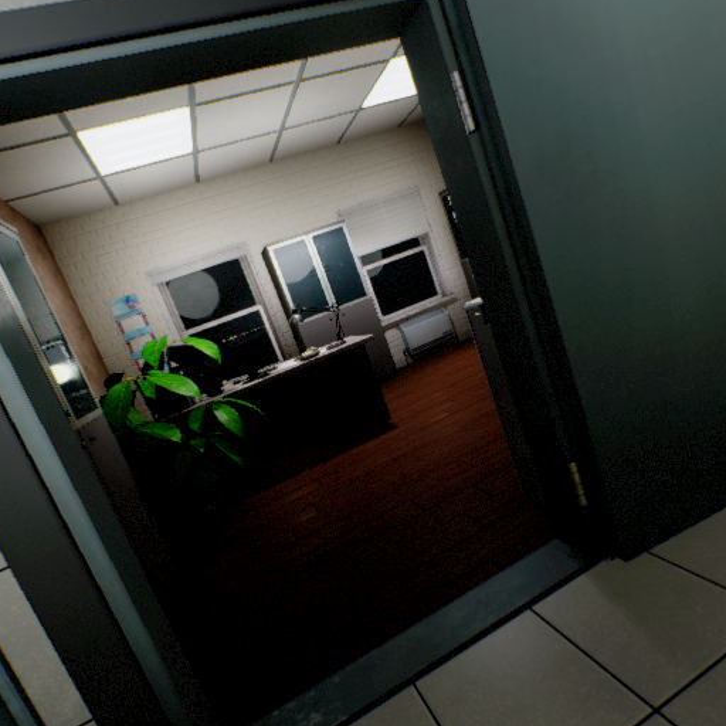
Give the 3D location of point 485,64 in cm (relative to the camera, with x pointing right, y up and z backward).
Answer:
(37, 90, -141)

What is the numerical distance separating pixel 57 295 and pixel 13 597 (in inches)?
179

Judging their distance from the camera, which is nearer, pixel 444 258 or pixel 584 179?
pixel 584 179

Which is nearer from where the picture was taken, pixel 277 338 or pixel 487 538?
pixel 487 538

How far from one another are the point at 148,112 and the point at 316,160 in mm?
2892

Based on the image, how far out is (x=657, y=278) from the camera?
5.32ft

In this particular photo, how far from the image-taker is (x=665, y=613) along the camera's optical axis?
57.3 inches

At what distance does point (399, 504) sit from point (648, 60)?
2.34m

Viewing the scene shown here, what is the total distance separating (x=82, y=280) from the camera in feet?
18.0

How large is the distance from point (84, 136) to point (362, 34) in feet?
11.1

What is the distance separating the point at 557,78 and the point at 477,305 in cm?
91

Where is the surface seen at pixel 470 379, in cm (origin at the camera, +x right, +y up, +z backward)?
(115, -18, -492)

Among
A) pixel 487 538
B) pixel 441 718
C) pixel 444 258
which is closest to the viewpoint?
pixel 441 718

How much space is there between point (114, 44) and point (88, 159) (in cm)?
379

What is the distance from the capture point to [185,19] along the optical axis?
47.5 inches

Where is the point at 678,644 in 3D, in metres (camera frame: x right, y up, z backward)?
(0.93, -0.84, -1.34)

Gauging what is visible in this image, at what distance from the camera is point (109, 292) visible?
18.4ft

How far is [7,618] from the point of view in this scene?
1.13m

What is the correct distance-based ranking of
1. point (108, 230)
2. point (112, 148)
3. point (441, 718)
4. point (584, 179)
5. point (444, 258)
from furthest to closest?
point (444, 258) > point (108, 230) > point (112, 148) > point (584, 179) > point (441, 718)

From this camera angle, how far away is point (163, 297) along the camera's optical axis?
5.86 metres

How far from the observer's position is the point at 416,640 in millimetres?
1653

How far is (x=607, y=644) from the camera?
142 centimetres

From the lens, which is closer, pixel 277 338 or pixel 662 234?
pixel 662 234
